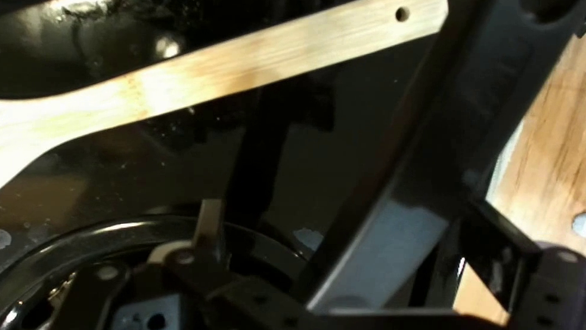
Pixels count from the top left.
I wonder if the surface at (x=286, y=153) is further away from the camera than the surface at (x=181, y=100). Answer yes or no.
Yes.
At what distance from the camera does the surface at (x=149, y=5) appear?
188 millimetres.
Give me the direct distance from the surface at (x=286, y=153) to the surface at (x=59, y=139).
108 millimetres.
